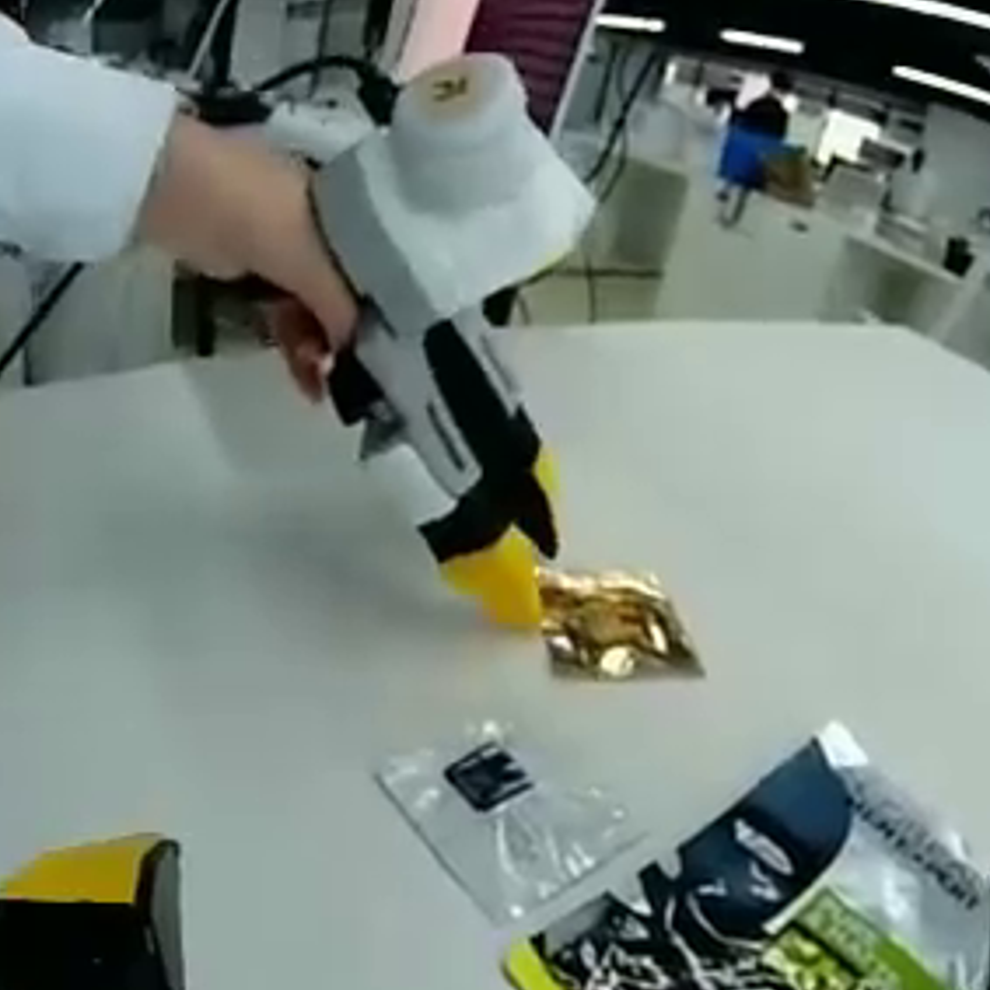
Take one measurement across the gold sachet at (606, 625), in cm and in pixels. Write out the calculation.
Real size ≈ 6.1 cm
Edges: (544, 622), (684, 629)
Size in the image = √((684 - 544)² + (629 - 622)²) = 140 px
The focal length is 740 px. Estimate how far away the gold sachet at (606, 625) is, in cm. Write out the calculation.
Depth = focal length × real size / size in the image = 740 × 6.1 / 140 = 32.2 cm
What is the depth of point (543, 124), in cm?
54.6
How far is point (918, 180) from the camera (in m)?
4.511
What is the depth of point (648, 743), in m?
0.257
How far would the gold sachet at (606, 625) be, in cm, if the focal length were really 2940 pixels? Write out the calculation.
Depth = focal length × real size / size in the image = 2940 × 6.1 / 140 = 128.1 cm
